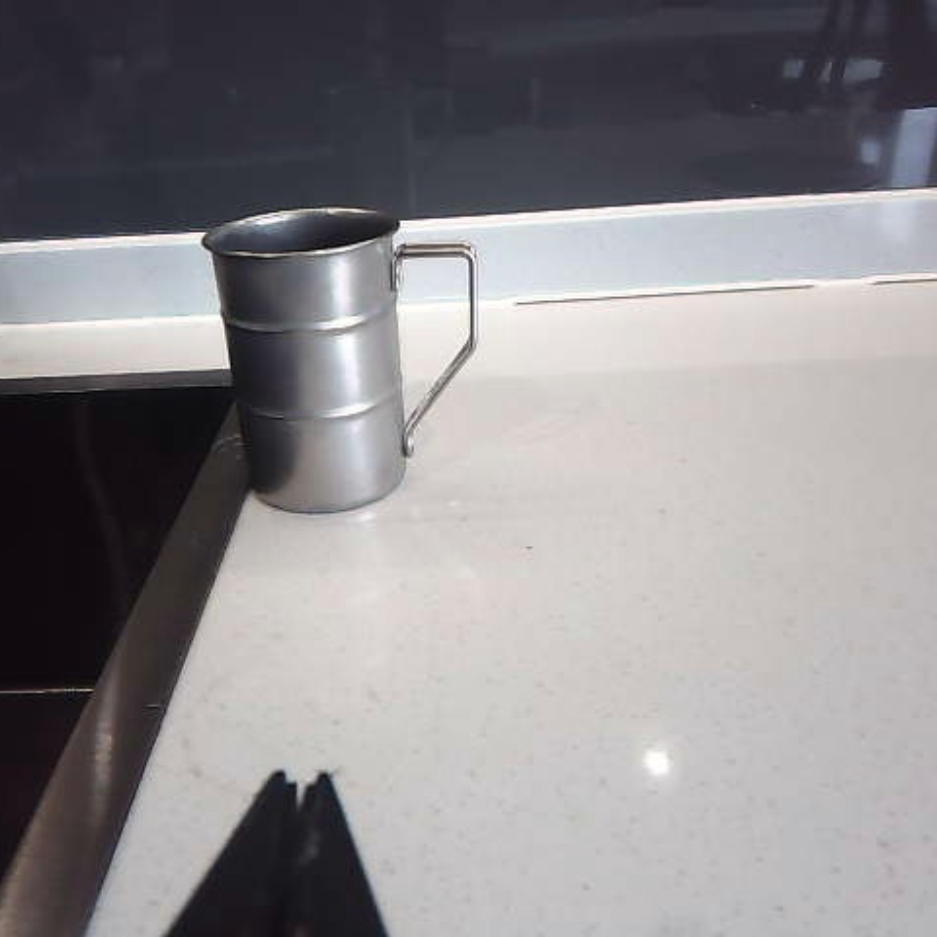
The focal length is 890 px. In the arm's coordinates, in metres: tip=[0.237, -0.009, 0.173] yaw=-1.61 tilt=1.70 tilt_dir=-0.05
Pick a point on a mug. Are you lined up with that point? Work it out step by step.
Mug: at (313, 364)
Going straight down, the gripper lands: below the image
Error right in the image ~ -0.024 m
Error up in the image ~ 0.238 m
Image right, in the arm's axes = (cos(yaw), sin(yaw)) = (cos(-1.61), sin(-1.61)) = (-0.039, -0.999)
Image up, in the arm's axes = (-sin(yaw), cos(yaw)) = (0.999, -0.039)
Move = error right * image right + error up * image up = -0.024 * (-0.039, -0.999) + 0.238 * (0.999, -0.039) = (0.239, 0.015) m
Goal = tip + move = (0.237, -0.009) + (0.239, 0.015) = (0.476, 0.006) m
Distance to move = sqrt(0.239**2 + 0.015**2) = 0.239 m
Lined up (within 0.02 m)? 0.239 >= 0.02, so no
